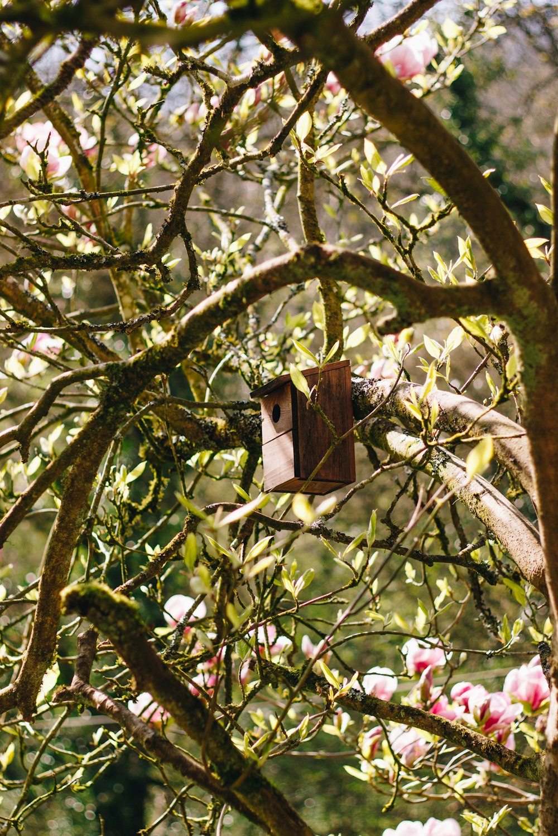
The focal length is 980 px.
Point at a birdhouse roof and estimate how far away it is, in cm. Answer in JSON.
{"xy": [287, 378], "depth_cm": 178.0}
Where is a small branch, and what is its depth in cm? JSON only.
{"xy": [415, 722], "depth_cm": 165.3}
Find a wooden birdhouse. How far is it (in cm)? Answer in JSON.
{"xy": [307, 432], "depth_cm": 179.6}
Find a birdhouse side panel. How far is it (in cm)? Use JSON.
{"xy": [320, 431], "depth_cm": 182.7}
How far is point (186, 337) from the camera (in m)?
1.305
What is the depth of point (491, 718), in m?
1.852
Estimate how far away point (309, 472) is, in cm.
179.7
